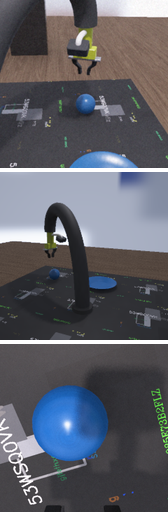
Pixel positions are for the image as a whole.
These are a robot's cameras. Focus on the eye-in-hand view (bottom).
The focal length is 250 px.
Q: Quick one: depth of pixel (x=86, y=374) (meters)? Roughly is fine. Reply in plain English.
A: In this image, the depth of pixel (x=86, y=374) is roughly 0.24 meters.
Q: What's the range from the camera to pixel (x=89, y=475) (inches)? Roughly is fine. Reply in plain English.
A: Measured from the camera, pixel (x=89, y=475) is 11 inches away.
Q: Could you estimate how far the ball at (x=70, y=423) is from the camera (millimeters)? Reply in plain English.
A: From where the picture was taken, the ball at (x=70, y=423) is about 192 millimeters away.
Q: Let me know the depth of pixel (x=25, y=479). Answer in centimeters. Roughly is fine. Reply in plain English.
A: The range from the camera to pixel (x=25, y=479) is 28 centimeters.
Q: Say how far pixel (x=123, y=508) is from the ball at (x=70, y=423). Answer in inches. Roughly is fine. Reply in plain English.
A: Between pixel (x=123, y=508) and the ball at (x=70, y=423), the distance is 6 inches.
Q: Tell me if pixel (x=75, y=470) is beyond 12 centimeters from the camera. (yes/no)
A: Yes
